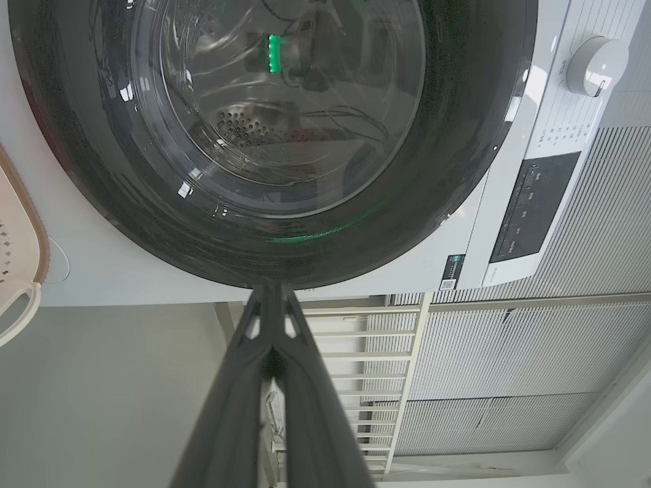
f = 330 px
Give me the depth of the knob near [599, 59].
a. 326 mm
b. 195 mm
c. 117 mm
a

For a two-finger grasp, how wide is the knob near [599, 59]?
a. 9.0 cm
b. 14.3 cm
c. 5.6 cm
c

